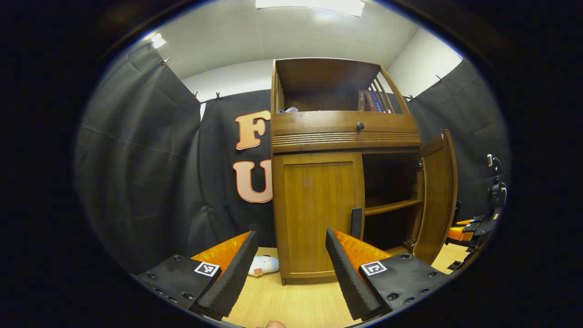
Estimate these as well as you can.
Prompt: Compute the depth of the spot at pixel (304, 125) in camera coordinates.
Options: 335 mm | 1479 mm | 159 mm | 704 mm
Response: 335 mm

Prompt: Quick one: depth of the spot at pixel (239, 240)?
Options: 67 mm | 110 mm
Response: 110 mm

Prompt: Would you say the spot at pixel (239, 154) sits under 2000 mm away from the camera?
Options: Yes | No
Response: Yes

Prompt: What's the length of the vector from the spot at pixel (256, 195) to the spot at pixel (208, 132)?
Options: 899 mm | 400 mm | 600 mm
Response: 600 mm

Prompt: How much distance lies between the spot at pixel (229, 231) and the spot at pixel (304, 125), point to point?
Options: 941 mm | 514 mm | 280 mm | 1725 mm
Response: 941 mm

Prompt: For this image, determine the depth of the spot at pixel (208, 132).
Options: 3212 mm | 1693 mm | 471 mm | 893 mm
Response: 893 mm

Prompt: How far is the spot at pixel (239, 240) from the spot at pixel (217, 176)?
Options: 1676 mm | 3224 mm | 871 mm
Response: 871 mm

